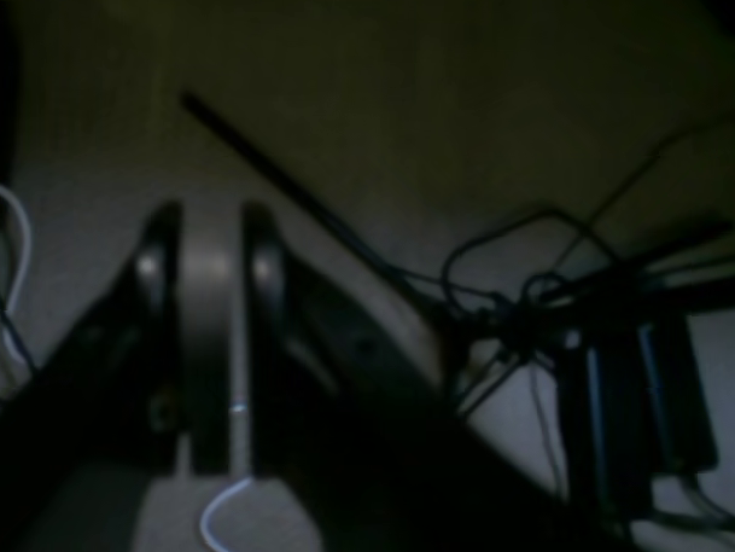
distance from camera to the point at [337, 57]?
A. 67 centimeters B. 8 centimeters C. 34 centimeters D. 17 centimeters

A

How far is the point at [687, 126] beyond the point at [79, 122] as seen from the camera?
A. 13 centimeters B. 19 centimeters C. 9 centimeters D. 28 centimeters

D

closer to camera: the point at [60, 109] or the point at [598, 204]?
A. the point at [598, 204] B. the point at [60, 109]

B

What is the direct line distance between the point at [687, 126] and the point at [598, 204]?
A. 8 centimeters B. 16 centimeters

B

Checking: how far is the point at [157, 76] from the point at [109, 218]?
A. 14 centimeters B. 22 centimeters

A

What is the direct line distance between the point at [337, 57] and the point at [79, 122]?
A. 42 centimeters B. 66 centimeters C. 27 centimeters D. 105 centimeters

C

From where this photo was taken, how far away is the point at [109, 218]?
A. 20 centimeters B. 57 centimeters C. 40 centimeters D. 28 centimeters

B

